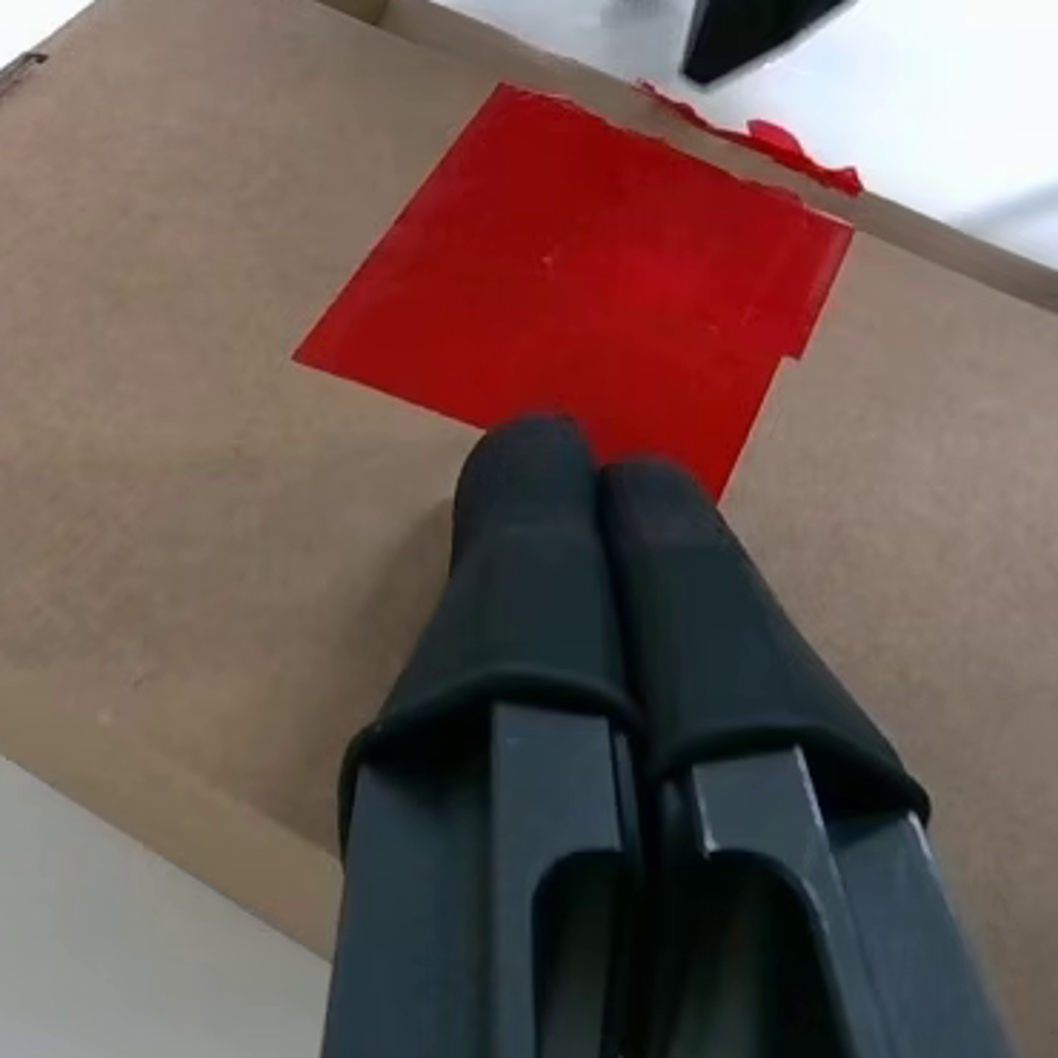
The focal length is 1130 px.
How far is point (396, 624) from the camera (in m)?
0.10
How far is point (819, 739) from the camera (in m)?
0.06
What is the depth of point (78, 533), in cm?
10.1
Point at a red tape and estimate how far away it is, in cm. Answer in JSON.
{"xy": [581, 281], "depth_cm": 12.6}
